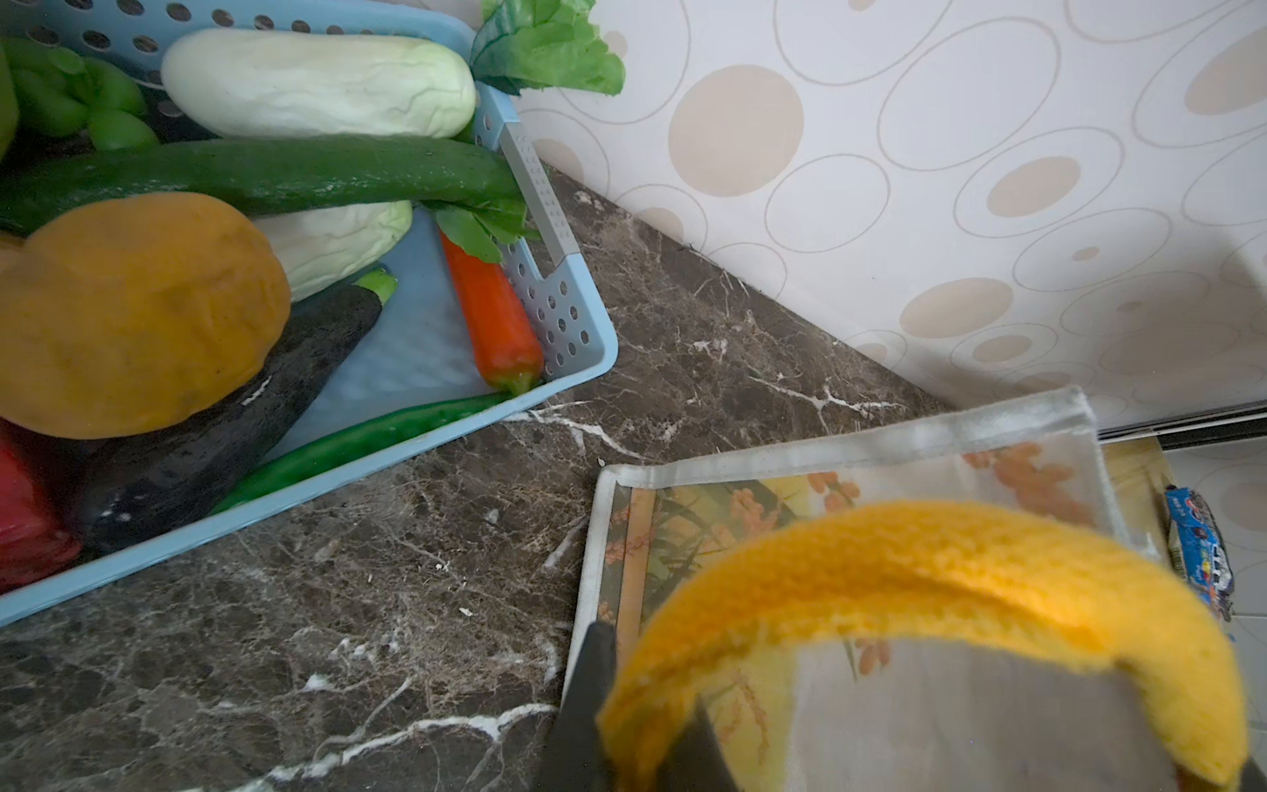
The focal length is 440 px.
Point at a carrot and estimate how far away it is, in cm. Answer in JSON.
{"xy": [503, 339], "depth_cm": 25.6}
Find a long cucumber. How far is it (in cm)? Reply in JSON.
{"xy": [270, 177], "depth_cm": 18.6}
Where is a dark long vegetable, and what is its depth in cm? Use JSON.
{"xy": [358, 435], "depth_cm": 22.9}
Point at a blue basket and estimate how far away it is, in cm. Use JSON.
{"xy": [411, 364], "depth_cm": 26.0}
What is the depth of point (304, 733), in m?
0.200
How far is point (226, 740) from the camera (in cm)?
18.7
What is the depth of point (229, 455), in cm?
17.9
